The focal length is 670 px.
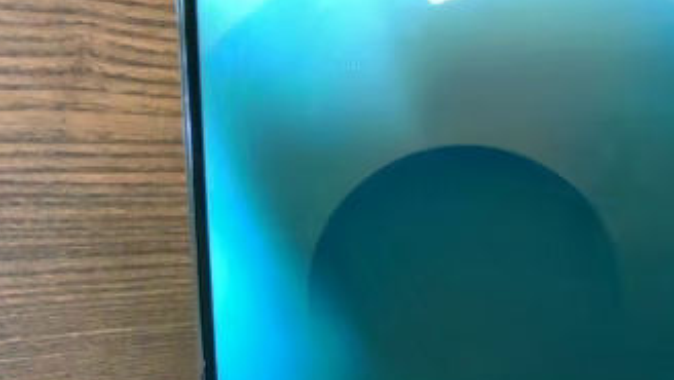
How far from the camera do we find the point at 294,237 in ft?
0.270

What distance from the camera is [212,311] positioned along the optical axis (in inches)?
3.37

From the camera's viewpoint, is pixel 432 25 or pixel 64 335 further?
pixel 64 335

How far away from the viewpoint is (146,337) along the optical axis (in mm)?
153

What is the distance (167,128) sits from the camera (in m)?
0.143

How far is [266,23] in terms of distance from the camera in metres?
0.078

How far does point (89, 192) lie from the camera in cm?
14.1

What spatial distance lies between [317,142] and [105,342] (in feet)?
0.301

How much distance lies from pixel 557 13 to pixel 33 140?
0.335 feet

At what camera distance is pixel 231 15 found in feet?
0.256

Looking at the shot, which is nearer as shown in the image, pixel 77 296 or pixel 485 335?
pixel 485 335

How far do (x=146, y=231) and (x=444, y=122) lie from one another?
3.47 inches

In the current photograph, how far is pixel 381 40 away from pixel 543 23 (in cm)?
1.8

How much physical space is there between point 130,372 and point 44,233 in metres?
0.036

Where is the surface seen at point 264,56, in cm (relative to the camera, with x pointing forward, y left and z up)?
(7.9, 0.8, 1.5)

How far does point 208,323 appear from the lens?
0.086 m

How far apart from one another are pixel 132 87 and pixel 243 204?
6.6cm

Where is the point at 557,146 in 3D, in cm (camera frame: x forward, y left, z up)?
(7.5, -2.6, 0.5)

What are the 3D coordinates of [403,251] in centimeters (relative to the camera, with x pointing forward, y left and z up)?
(8.1, -0.8, -0.7)

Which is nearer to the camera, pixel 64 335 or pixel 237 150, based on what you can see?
pixel 237 150

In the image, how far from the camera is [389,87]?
7.7 centimetres
